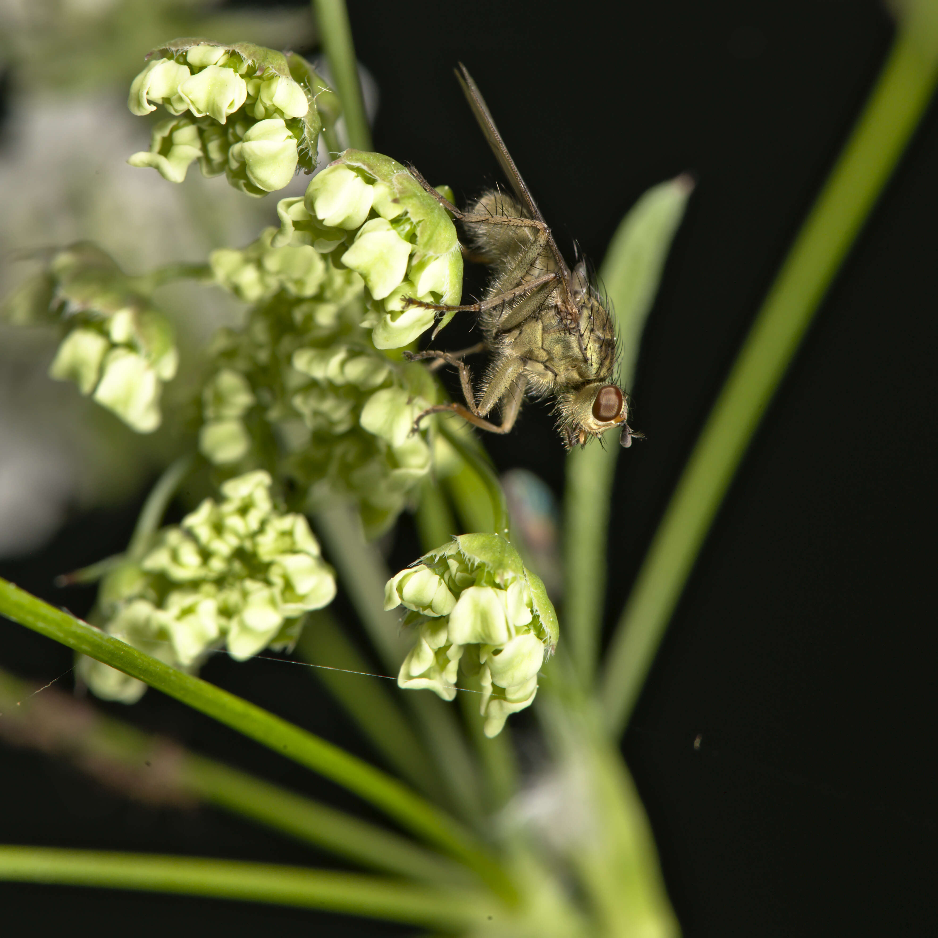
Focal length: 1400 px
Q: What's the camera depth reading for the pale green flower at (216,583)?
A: Measured from the camera, the pale green flower at (216,583) is 3.5 cm away.
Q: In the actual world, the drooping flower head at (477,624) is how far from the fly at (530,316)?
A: The distance from the drooping flower head at (477,624) to the fly at (530,316) is 0.9 cm.
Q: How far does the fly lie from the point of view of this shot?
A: The photo places the fly at a depth of 3.6 cm.
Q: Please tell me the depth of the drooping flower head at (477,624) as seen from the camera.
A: The distance from the camera to the drooping flower head at (477,624) is 3.1 cm.
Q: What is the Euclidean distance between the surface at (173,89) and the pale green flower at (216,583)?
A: The straight-line distance between the surface at (173,89) and the pale green flower at (216,583) is 1.2 cm.
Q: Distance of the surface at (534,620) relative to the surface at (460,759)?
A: The segment joining the surface at (460,759) and the surface at (534,620) has a length of 2.0 cm.
